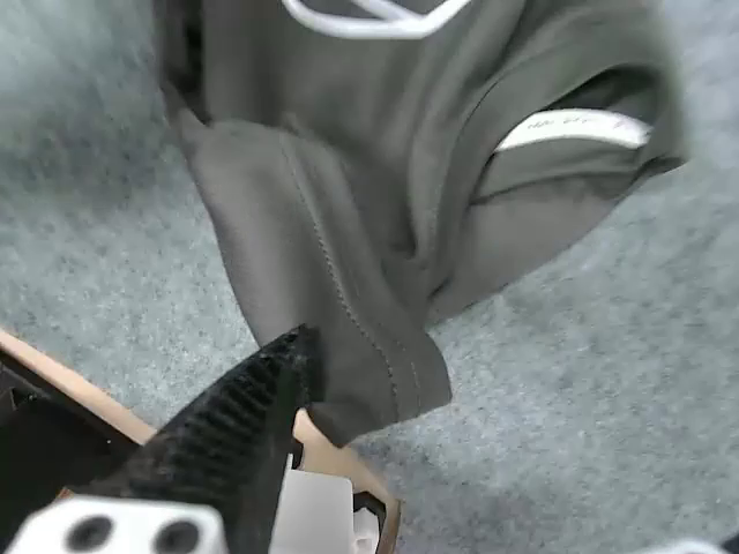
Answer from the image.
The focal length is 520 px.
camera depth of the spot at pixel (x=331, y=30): 0.194 meters
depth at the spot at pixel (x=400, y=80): 0.197 meters
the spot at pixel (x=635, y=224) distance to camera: 0.227 meters
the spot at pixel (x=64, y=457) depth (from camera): 0.219 meters
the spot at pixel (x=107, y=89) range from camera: 0.214 meters
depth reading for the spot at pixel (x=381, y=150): 0.200 meters
